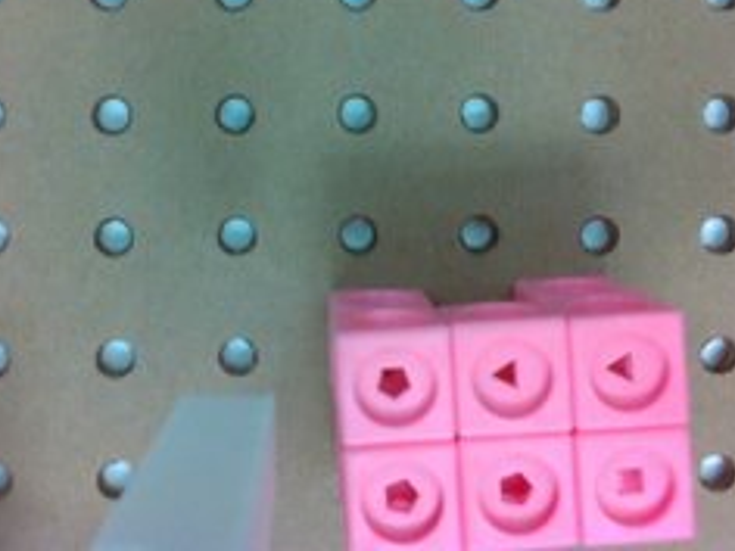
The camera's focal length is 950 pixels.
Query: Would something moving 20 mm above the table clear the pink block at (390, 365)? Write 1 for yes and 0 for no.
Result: 0
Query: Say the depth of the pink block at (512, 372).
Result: roughly 162 mm
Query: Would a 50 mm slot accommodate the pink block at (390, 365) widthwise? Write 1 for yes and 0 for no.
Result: 1
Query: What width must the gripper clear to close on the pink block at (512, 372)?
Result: roughly 19 mm
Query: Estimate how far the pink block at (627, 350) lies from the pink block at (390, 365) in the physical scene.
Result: roughly 40 mm
